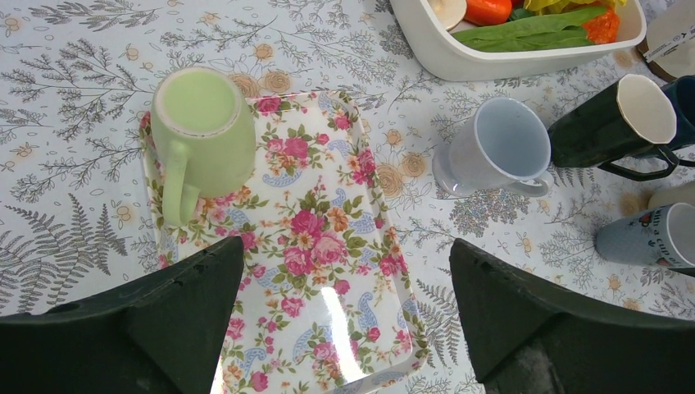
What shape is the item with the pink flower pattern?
It is a rectangle with rounded corners.
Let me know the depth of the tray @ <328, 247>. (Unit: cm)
about 35 cm
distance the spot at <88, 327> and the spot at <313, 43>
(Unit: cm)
about 41 cm
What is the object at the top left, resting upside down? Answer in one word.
Mug
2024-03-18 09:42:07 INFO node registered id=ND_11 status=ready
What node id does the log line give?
The node id is ND_11.
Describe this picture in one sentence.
Two dark gripper fingers reach over a table with a leafy patterned cover, where a green mug sits upside down on a floral tray, with more cups on the right and a white container of colorful food-like items at the top.
